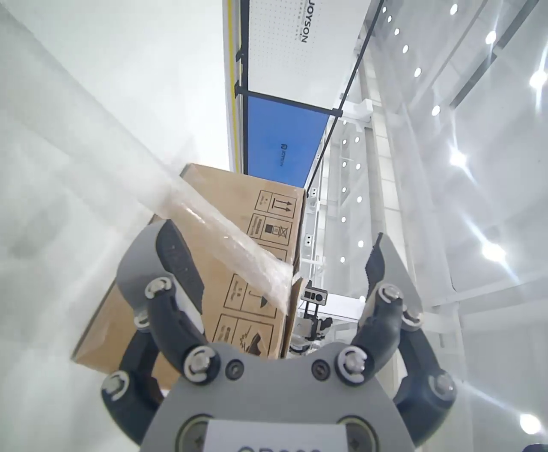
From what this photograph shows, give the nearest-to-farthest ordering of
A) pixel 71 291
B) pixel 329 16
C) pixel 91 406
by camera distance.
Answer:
pixel 71 291 → pixel 91 406 → pixel 329 16

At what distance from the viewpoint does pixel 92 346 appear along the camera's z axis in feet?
0.504

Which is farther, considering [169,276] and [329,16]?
[329,16]

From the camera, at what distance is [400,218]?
583.1 cm

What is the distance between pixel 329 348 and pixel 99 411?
0.282 meters

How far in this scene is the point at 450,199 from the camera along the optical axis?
483.6 centimetres

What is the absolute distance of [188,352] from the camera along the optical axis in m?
0.067

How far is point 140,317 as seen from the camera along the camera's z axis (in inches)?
3.11

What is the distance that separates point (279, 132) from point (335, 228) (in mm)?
5571

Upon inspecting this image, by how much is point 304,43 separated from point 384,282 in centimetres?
225.9

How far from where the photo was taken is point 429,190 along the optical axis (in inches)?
213.36

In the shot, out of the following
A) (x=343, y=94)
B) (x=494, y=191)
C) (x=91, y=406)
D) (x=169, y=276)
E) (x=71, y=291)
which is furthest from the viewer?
(x=494, y=191)

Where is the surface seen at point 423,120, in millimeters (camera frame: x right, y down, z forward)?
(4213, -3066, 5721)

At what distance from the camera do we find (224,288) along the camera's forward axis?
0.191 meters

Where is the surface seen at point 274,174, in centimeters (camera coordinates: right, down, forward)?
(-5.1, -74.8, 297.4)

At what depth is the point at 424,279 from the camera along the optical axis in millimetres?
5123

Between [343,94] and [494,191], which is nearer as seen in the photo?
[343,94]

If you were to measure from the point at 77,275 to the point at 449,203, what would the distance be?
6447 mm

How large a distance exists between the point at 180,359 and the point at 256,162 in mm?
2943

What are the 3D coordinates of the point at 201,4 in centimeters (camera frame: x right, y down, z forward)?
(-8.7, -25.0, 21.1)

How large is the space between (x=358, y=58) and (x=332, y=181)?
20.126 ft

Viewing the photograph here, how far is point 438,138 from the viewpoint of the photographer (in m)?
5.261

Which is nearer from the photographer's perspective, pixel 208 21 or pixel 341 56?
pixel 208 21
